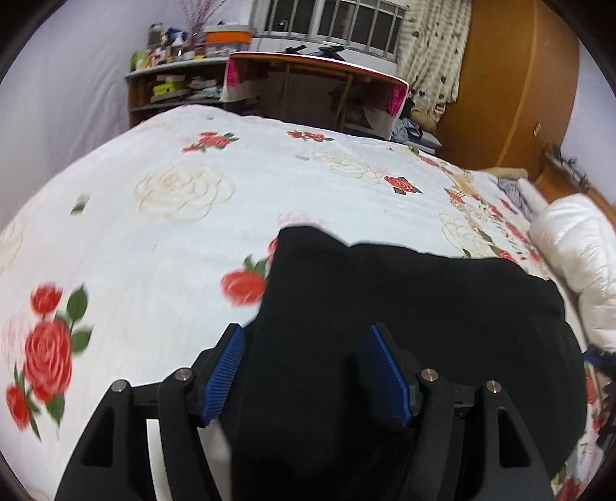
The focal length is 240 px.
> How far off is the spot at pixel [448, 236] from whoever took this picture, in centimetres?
42 centimetres or so.
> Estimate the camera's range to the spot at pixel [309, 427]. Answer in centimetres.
About 11 centimetres from the camera.
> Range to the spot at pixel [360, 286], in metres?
The camera is 0.19 metres from the spot at pixel [360, 286].
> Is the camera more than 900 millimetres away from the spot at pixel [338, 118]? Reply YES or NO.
YES.
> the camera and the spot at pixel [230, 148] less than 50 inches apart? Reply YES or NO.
YES.
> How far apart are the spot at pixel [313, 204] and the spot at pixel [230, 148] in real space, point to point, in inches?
They're about 12 inches apart.
